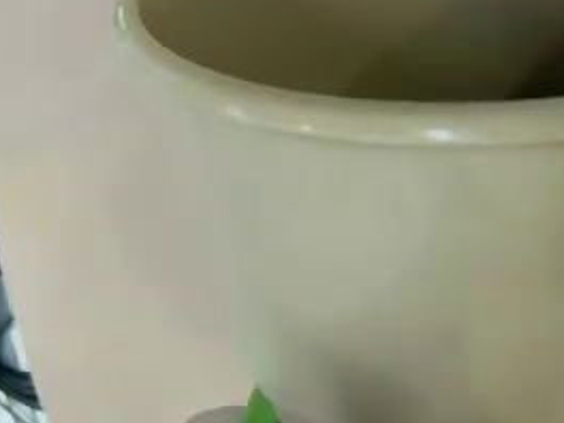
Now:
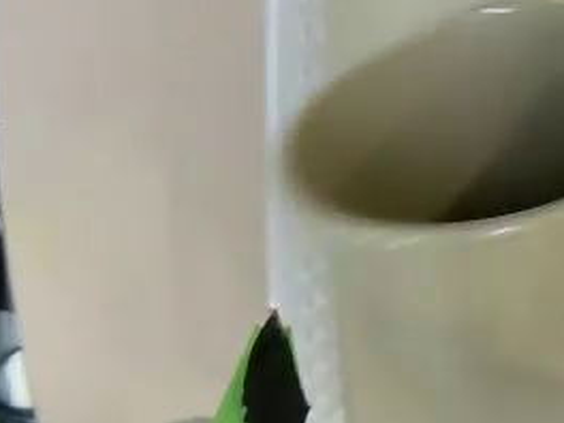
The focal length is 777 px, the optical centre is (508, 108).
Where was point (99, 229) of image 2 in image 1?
[80, 186]
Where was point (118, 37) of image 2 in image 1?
out of view
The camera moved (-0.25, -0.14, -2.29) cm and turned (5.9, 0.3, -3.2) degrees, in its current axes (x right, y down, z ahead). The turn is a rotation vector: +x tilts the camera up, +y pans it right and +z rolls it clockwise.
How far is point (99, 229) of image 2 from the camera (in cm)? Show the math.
In image 1: (80, 186)
Lens distortion: too large to triangulate
Estimated depth ~ 31.0 cm
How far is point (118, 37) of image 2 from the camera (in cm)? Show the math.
In image 1: out of view, so can't triangulate
Estimated depth ~ 29.9 cm
